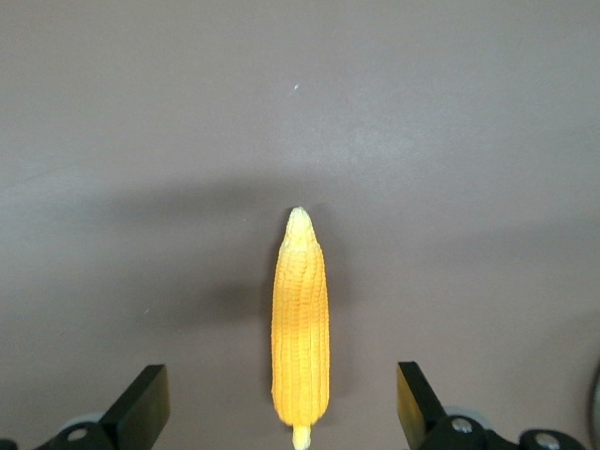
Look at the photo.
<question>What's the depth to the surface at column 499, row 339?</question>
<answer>35.4 cm</answer>
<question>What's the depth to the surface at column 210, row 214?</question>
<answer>33.6 cm</answer>
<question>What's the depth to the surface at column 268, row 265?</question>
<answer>34.3 cm</answer>
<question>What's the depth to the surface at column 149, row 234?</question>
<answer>33.7 cm</answer>
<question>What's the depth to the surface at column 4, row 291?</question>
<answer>34.3 cm</answer>
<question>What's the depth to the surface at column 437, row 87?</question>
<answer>32.2 cm</answer>
